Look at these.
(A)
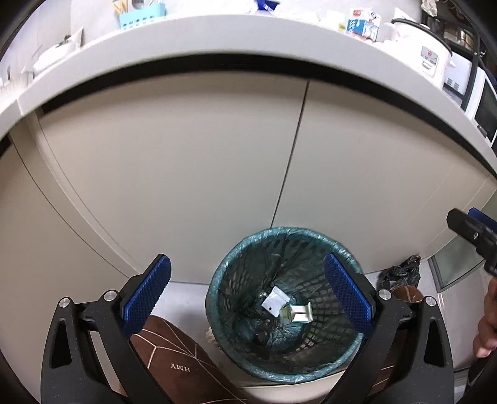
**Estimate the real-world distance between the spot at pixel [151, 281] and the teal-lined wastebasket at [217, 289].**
~209 millimetres

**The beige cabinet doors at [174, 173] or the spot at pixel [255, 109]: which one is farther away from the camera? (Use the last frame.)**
The beige cabinet doors at [174, 173]

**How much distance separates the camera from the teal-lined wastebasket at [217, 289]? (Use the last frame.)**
~269 millimetres

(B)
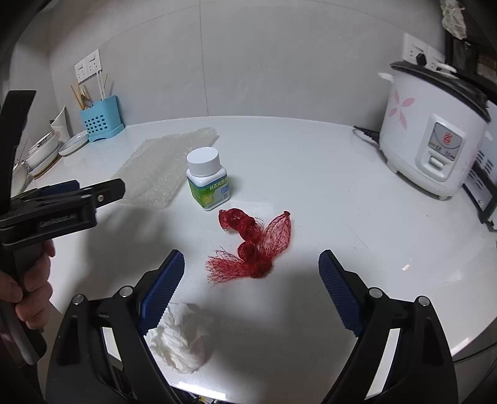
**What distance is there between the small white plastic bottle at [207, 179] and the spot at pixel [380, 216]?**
~229 millimetres

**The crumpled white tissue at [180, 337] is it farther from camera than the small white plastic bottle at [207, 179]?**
No

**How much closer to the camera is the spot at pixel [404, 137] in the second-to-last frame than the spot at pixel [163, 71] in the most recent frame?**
203 millimetres

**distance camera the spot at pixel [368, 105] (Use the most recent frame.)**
~389 millimetres

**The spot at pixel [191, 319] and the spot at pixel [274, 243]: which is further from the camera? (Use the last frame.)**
The spot at pixel [274, 243]

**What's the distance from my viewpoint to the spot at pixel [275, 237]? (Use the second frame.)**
~185 millimetres

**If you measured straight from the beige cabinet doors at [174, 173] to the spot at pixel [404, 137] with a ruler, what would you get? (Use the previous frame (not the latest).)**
~333 millimetres

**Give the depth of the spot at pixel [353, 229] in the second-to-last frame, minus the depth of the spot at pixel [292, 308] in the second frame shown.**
220 millimetres

